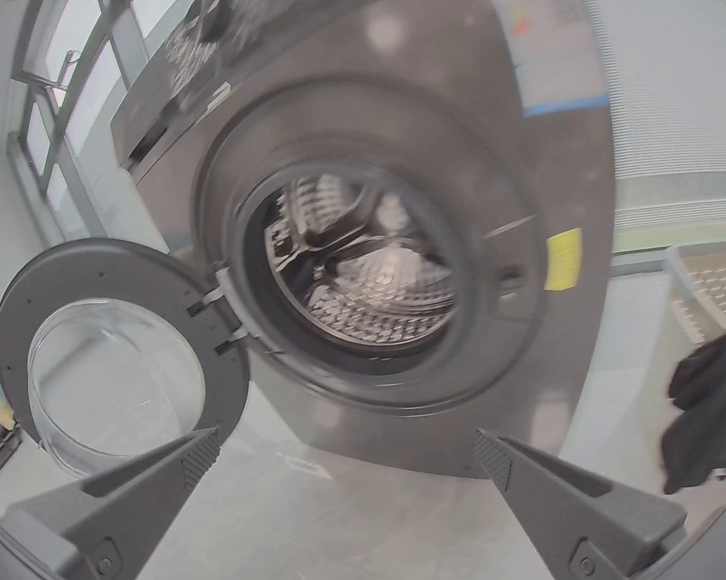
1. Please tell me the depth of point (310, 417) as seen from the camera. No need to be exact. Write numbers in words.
Fifty-four centimetres.
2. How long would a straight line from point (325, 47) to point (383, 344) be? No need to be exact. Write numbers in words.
Forty centimetres.
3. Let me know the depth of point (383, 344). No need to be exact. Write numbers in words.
Forty-five centimetres.
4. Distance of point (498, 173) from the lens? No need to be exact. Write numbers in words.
Twenty centimetres.
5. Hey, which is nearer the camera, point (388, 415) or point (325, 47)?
Point (325, 47).
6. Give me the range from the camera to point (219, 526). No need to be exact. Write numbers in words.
Fifty centimetres.
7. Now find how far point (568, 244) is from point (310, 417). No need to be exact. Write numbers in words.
Fifty-four centimetres.
